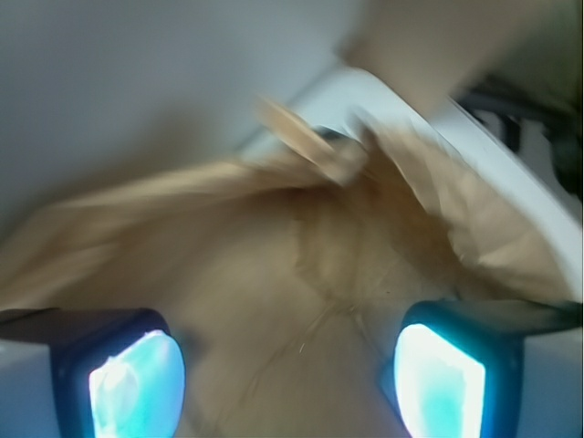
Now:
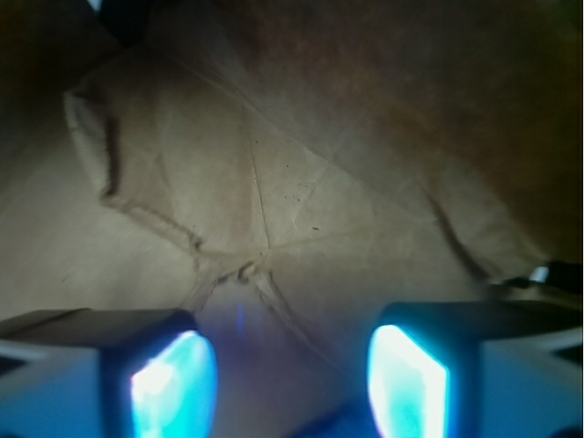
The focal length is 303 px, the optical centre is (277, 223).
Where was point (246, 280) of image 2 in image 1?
[349, 314]
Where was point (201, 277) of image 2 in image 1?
[327, 307]
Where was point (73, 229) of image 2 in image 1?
[271, 271]
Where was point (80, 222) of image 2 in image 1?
[275, 268]
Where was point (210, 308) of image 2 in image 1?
[328, 324]
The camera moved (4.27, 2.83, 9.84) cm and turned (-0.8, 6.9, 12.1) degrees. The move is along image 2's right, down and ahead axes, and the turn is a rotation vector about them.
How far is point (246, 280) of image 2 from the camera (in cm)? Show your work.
In image 1: (349, 314)
Lens distortion: small
Corrected for the turn = (349, 314) rotated by (0.8, -6.9, -12.1) degrees = (328, 294)
Disparity in x = 328 - 246 = 82 px
Pixels from centre = 328 - 277 = 51 px
Depth = (focal length * move right - pixels from centre * move ahead) / disparity = (303 * 4.27 - 51 * 9.84) / 82 = (1293.81 - 501.84) / 82 = 791.97 / 82 = 9.7 cm
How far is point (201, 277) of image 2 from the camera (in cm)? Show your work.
In image 1: (327, 307)
Lens distortion: small
Corrected for the turn = (327, 307) rotated by (0.8, -6.9, -12.1) degrees = (306, 293)
Disparity in x = 306 - 201 = 105 px
Pixels from centre = 306 - 277 = 29 px
Depth = (focal length * move right - pixels from centre * move ahead) / disparity = (303 * 4.27 - 29 * 9.84) / 105 = (1293.81 - 285.36) / 105 = 1008.45 / 105 = 9.6 cm
